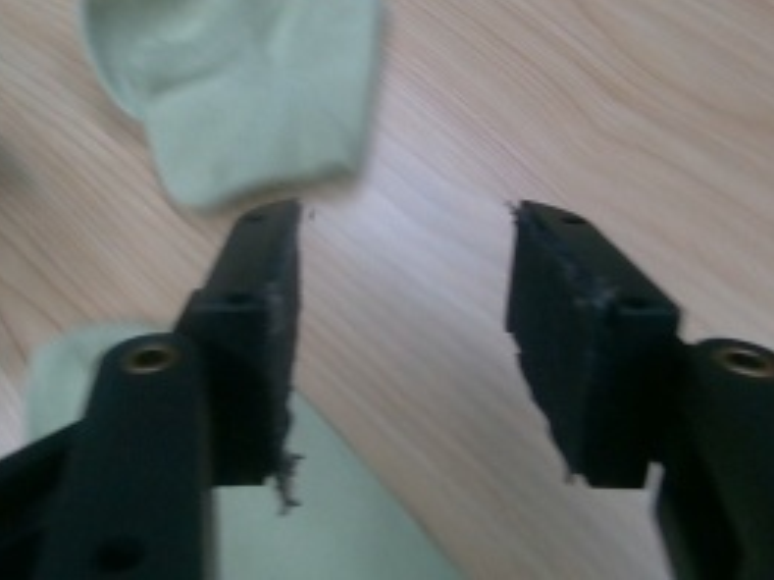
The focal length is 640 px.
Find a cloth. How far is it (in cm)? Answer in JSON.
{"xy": [233, 54], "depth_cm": 22.2}
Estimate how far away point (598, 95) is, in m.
0.230
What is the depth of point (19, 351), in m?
0.195
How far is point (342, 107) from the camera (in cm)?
21.8
